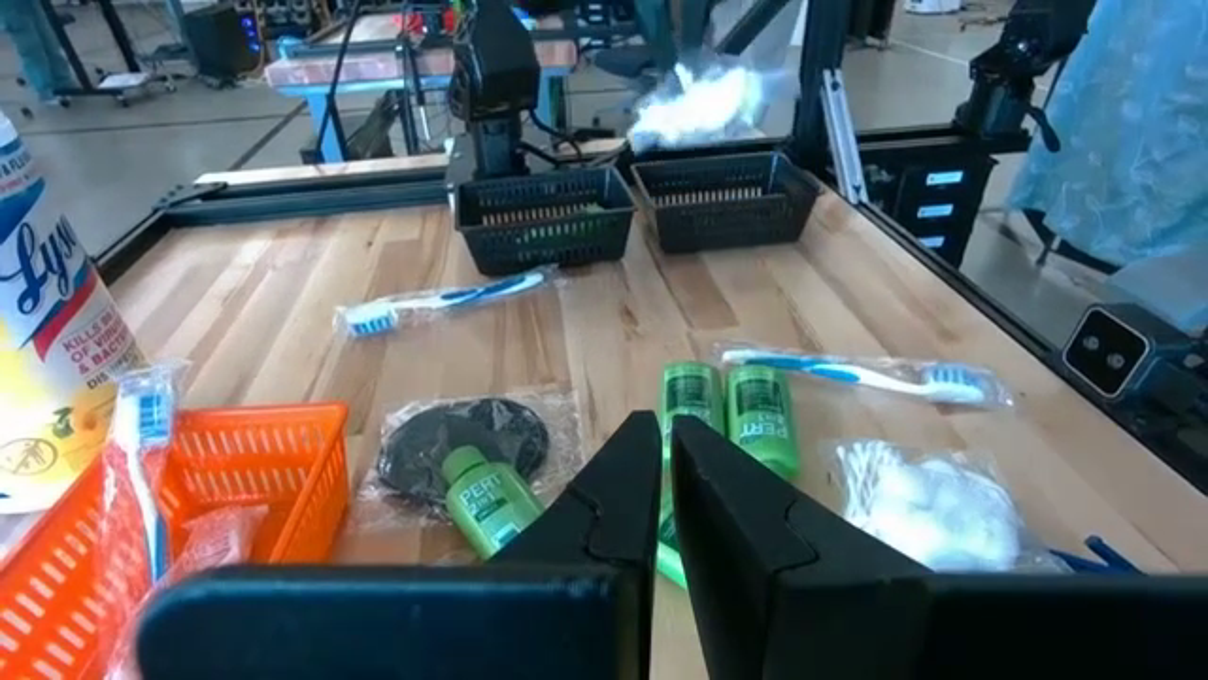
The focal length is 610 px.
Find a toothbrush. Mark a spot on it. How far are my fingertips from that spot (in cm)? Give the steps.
Where the fingertips would meet: at (664, 451), depth ≈ 11.0 cm
Toothbrush: at (370, 320), depth ≈ 46.8 cm
Forward = object depth - fingertip depth = 46.8 - 11.0 = 35.8 cm
Right of the fingertips ≈ -19.2 cm
Down from the fingertips ≈ -3.8 cm
Straight-line distance = sqrt(forward^2 + right^2 + down^2) = sqrt(35.8^2 + (-19.2)^2 + (-3.8)^2) = 40.8 cm
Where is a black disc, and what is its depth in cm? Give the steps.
Position in the image: (497, 425)
Edges: (381, 473), (541, 424)
Size in the image = sqrt((541 - 381)^2 + (473 - 424)^2) = 167 px
Real size ≈ 9.5 cm
Distance = focal length * real size / size in the image = 610 * 9.5 / 167 = 34.7 cm
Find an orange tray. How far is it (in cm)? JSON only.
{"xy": [253, 456], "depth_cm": 32.3}
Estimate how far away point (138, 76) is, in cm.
440.5
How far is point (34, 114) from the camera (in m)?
4.38
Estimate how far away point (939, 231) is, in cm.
77.5
